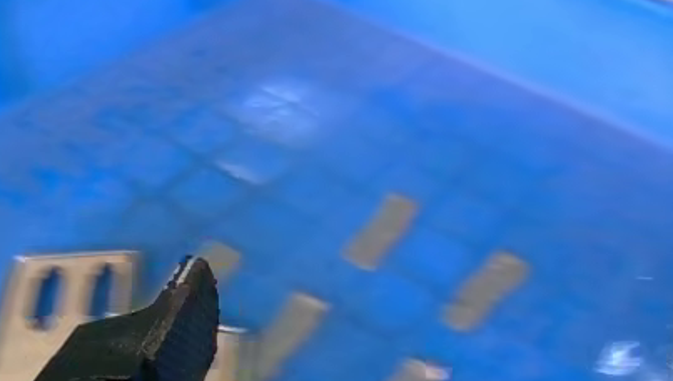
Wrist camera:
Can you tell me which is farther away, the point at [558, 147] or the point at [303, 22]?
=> point at [303, 22]
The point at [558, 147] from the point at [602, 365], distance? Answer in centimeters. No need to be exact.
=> 13
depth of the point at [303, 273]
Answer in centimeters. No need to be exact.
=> 29
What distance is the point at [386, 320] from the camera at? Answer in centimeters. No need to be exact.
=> 27
